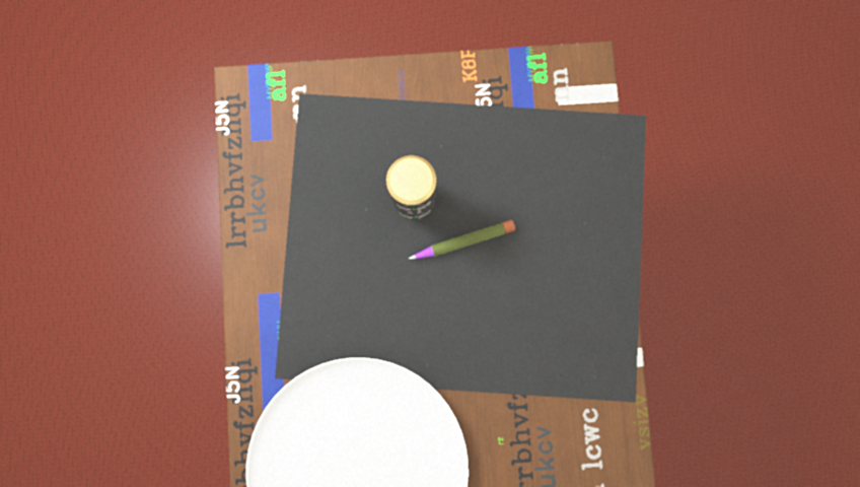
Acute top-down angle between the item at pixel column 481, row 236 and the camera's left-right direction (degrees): 18°
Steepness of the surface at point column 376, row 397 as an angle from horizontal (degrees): 0°
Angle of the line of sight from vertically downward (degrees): 6°
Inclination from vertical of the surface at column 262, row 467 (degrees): 70°
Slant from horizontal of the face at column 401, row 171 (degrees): 0°
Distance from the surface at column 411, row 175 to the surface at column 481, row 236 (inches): 6 inches
